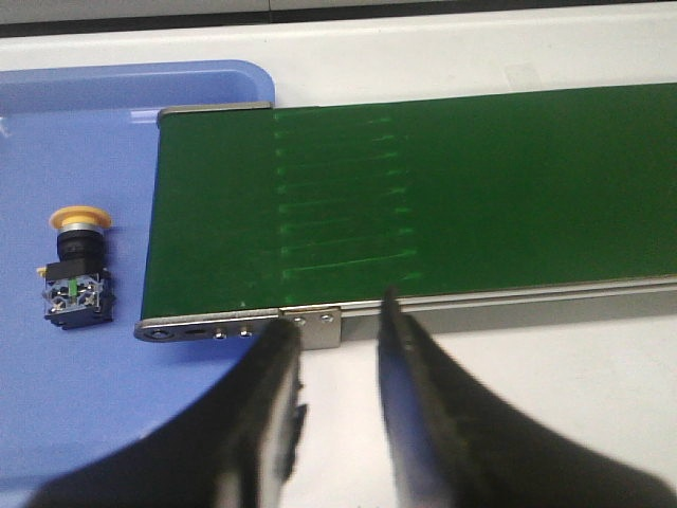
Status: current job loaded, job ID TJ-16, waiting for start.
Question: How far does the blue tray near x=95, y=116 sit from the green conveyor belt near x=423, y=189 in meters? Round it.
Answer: 0.29 meters

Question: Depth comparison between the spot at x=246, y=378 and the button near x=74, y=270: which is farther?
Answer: The button near x=74, y=270

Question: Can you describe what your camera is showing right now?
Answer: I see a green conveyor belt with a metal frame on a white surface, a push button with a yellow-orange cap on a blue area to the left, and blurry dark gripper fingers at the bottom.

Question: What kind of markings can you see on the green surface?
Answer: There is a column of lighter green, roughly horizontal streaks on it.

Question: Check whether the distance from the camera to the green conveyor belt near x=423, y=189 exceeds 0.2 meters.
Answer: Yes

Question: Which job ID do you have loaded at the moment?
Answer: TJ-16

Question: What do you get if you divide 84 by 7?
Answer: 12

